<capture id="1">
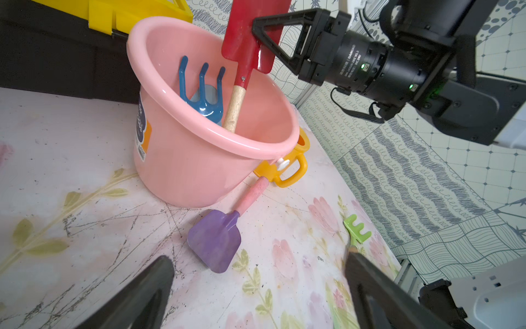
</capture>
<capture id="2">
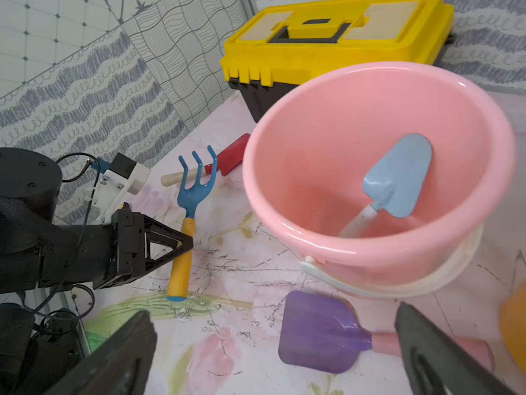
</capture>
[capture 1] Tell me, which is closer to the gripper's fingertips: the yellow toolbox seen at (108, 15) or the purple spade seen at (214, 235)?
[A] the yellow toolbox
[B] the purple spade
[B] the purple spade
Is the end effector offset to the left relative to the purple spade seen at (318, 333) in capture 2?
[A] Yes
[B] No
[A] Yes
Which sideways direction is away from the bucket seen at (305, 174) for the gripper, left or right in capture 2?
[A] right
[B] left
[B] left
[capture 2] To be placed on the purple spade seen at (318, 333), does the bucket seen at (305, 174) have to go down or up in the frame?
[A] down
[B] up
[A] down
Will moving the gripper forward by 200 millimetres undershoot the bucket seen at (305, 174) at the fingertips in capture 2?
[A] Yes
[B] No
[A] Yes
